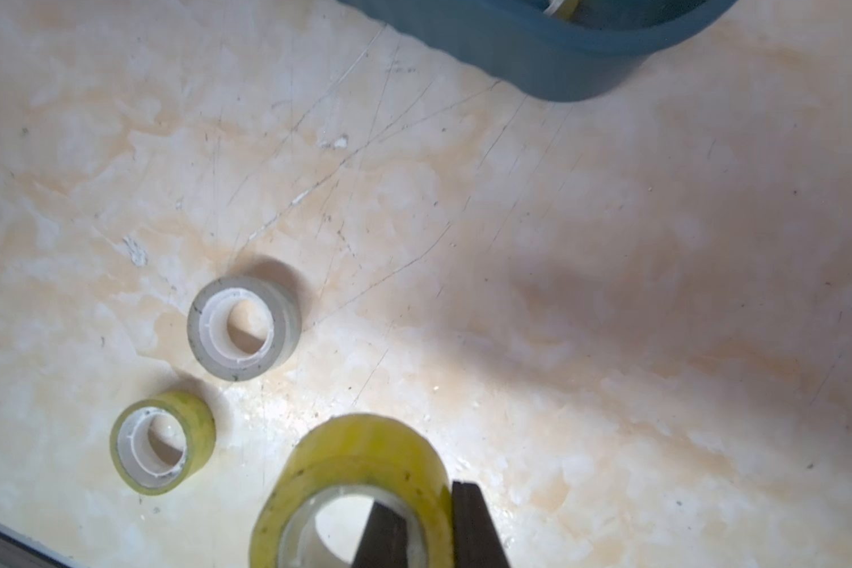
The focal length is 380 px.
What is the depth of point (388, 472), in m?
0.07
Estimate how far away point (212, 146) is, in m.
0.20
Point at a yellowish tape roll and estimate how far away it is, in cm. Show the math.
Position in the image: (154, 476)
Edges: (143, 401), (183, 480)
Apparent span = √((183 - 143)² + (480 - 401)²) = 89 px
Actual span ≈ 4.0 cm
Distance from the camera = focal length · actual span / apparent span = 380 · 4.0 / 89 = 17.1 cm
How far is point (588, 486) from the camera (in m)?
0.19
